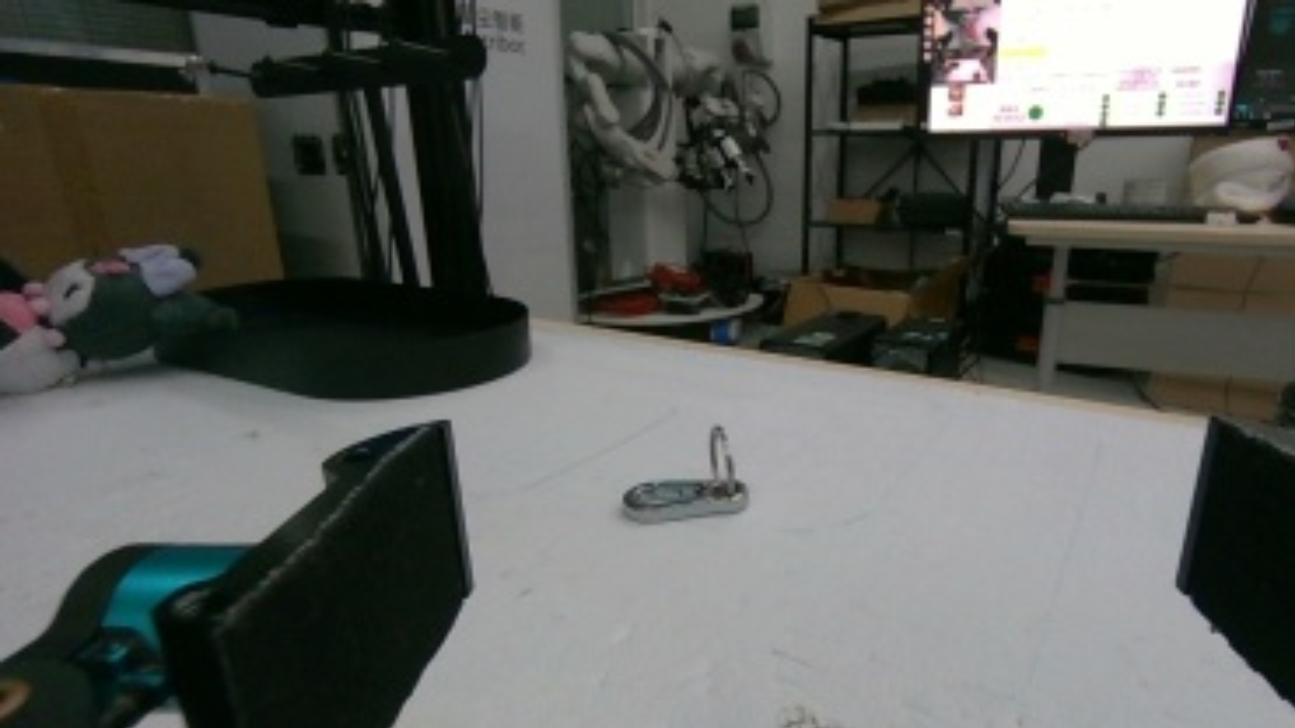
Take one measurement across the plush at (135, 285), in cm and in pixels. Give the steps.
Real size ≈ 6.0 cm
Edges: (126, 248), (149, 343)
Size in the image = sqrt((149 - 126)^2 + (343 - 248)^2) = 98 px
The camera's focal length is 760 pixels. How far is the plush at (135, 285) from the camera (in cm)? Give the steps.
Depth = focal length * real size / size in the image = 760 * 6.0 / 98 = 46.5 cm
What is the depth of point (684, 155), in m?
2.984
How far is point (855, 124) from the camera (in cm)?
301.7
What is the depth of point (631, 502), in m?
0.292
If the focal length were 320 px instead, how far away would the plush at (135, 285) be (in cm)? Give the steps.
Depth = focal length * real size / size in the image = 320 * 6.0 / 98 = 19.6 cm
